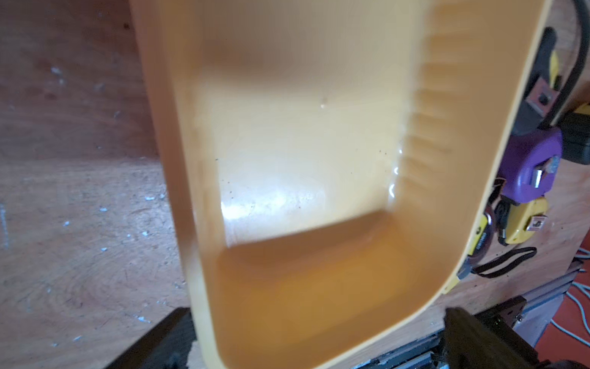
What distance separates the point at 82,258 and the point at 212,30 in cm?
13.1

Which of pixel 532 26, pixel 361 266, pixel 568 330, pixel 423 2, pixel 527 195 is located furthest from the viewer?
pixel 568 330

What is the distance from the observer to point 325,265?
191mm

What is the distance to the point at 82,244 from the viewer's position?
5.65 inches

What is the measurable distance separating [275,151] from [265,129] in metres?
0.01

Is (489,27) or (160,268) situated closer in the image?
(489,27)

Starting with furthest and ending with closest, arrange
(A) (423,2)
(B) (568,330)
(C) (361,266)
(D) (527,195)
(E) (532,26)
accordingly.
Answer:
(B) (568,330) → (D) (527,195) → (C) (361,266) → (A) (423,2) → (E) (532,26)

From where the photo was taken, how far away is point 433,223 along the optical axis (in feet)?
0.59

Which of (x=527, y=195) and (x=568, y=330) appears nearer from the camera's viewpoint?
(x=527, y=195)

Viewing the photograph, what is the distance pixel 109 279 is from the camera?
0.16 m

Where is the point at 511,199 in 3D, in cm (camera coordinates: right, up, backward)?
(22.9, -1.5, -25.4)

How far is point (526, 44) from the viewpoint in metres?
0.12

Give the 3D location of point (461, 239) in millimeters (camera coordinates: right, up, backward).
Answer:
(112, -34, -163)

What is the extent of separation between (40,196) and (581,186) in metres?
0.59

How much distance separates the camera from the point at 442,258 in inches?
6.89

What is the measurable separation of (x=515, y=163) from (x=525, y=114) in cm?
5.6

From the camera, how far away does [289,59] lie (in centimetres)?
13.6

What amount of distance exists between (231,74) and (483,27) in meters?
0.14

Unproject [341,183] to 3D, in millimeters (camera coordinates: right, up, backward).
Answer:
(34, 1, -180)

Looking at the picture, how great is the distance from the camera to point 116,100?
0.404ft

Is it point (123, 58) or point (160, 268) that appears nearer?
point (123, 58)

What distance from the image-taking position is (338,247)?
0.20 metres

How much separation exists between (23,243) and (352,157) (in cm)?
18.2
